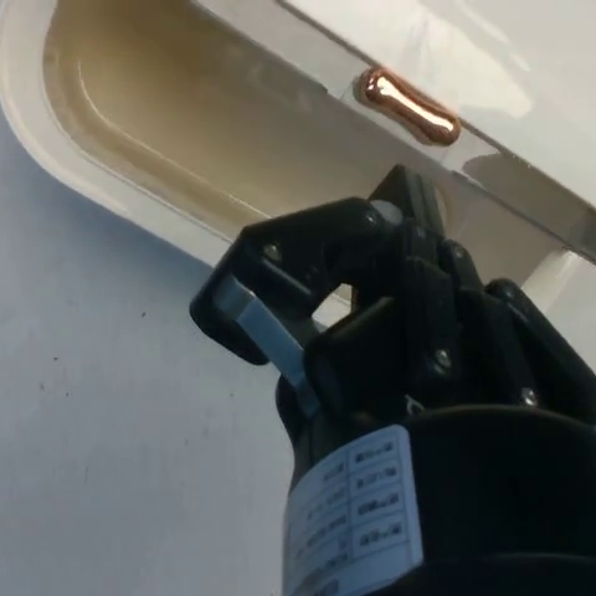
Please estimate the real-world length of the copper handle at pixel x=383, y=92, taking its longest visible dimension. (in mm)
I'd put the copper handle at pixel x=383, y=92 at 45 millimeters.
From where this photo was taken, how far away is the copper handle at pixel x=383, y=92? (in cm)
Maybe 29.0 centimeters.
